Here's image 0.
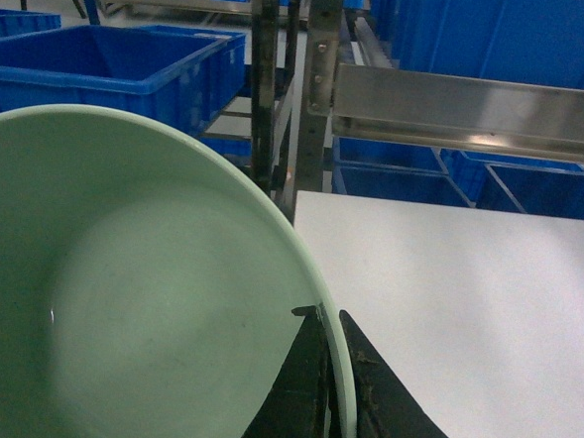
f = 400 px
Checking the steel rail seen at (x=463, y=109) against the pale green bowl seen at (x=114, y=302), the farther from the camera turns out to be the steel rail.
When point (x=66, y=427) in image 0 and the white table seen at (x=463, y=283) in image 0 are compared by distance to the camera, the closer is point (x=66, y=427) in image 0.
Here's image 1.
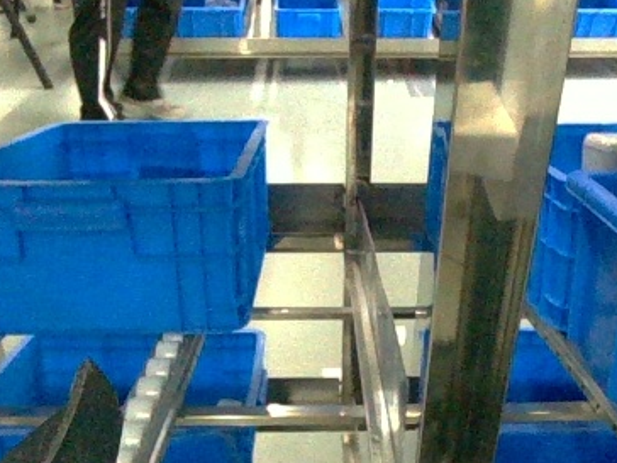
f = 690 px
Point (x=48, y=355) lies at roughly 48 inches from the camera.
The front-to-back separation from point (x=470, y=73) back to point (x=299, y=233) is 33 inches.
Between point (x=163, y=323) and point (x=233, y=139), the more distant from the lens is point (x=233, y=139).
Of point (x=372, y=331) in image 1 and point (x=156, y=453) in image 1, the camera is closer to point (x=156, y=453) in image 1.
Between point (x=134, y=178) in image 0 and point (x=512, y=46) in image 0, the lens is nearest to point (x=134, y=178) in image 0.
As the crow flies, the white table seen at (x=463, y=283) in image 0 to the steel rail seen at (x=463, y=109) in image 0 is 9 inches.
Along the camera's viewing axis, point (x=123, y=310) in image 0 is 5 inches out.
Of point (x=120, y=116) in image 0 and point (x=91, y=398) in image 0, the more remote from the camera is point (x=91, y=398) in image 0.
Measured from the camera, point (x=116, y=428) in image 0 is 5 inches away.
